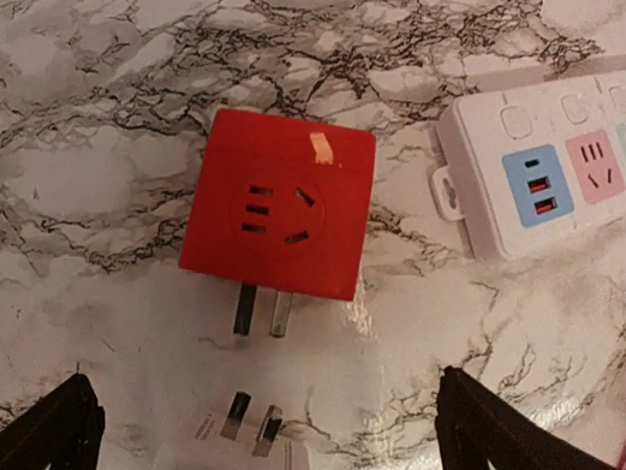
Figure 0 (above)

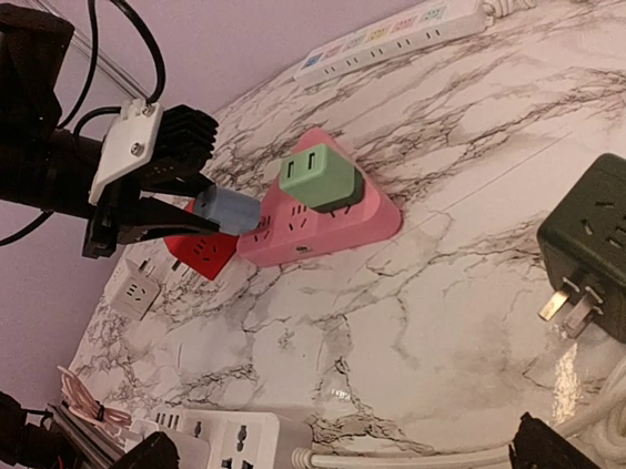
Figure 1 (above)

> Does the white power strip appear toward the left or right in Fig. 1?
right
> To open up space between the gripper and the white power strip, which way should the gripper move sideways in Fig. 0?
left
